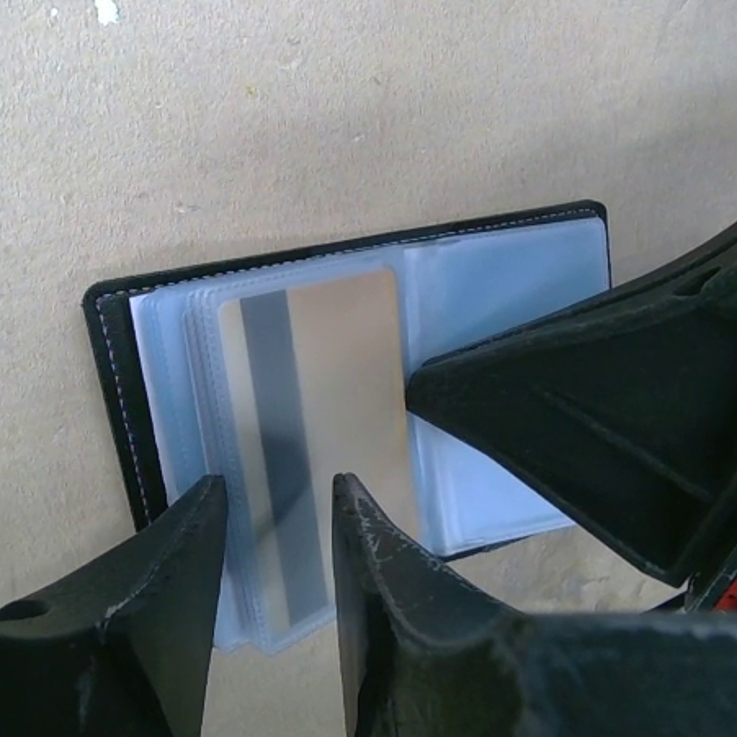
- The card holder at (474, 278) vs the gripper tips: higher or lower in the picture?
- higher
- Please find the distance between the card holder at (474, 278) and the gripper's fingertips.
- 8.3 cm
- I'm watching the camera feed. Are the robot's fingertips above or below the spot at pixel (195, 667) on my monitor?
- above
